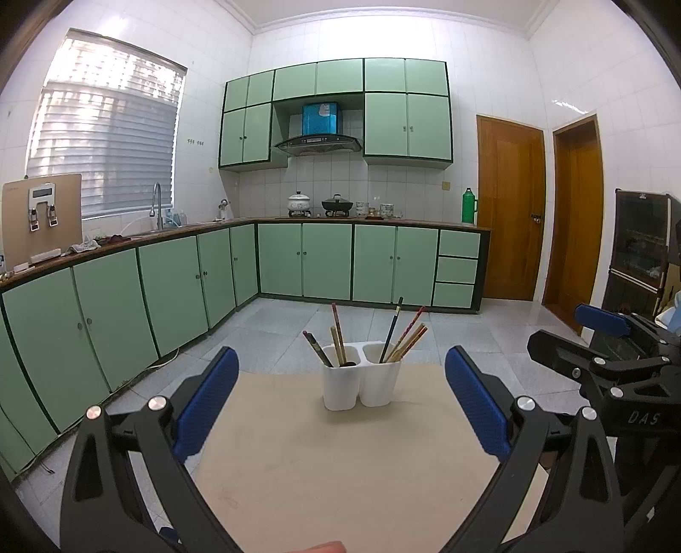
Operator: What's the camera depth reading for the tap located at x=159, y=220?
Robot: Close to 1.61 meters.
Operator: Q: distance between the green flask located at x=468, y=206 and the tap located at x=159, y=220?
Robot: It's about 2.60 meters.
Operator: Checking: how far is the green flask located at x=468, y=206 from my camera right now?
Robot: About 2.11 meters.
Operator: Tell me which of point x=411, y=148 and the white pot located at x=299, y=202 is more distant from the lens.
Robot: The white pot located at x=299, y=202.
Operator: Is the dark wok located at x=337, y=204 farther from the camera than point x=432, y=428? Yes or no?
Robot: Yes
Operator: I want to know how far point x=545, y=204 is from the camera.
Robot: 2.19 meters from the camera.
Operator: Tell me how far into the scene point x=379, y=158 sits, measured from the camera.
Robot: 2.18 meters, roughly.
